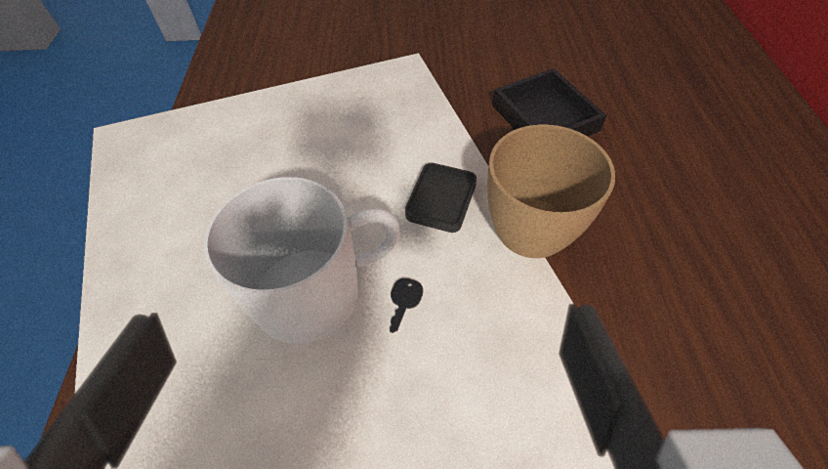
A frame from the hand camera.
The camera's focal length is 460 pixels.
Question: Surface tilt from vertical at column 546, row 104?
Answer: 90 deg

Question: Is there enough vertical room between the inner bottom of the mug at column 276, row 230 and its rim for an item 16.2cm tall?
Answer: No

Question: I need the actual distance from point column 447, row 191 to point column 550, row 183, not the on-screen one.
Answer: 9.2cm

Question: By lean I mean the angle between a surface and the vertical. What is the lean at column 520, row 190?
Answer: 18 deg

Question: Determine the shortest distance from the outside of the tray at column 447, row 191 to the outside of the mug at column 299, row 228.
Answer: 4.7cm

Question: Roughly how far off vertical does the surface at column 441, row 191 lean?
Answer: 90 deg

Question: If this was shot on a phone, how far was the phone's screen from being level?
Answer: 35 deg

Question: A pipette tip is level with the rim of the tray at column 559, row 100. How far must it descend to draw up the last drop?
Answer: 1.6cm

